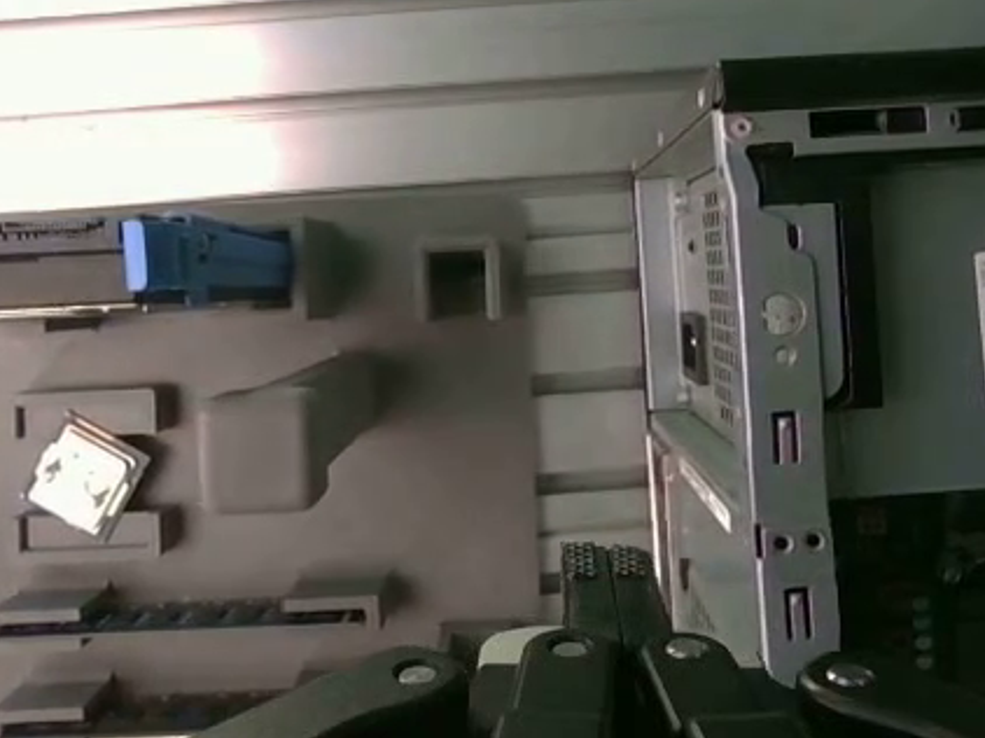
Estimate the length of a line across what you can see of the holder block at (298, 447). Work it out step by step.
Physical size ≈ 3.1 cm
Edges: (276, 380), (316, 500)
Apparent size = sqrt((316 - 276)^2 + (500 - 380)^2) = 126 px
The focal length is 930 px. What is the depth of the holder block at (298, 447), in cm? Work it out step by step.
Distance = focal length * physical size / apparent size = 930 * 3.1 / 126 = 22.9 cm
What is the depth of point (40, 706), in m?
0.338
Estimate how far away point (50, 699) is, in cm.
34.2
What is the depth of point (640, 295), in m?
0.373
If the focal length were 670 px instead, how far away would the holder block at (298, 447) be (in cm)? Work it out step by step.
Distance = focal length * physical size / apparent size = 670 * 3.1 / 126 = 16.5 cm
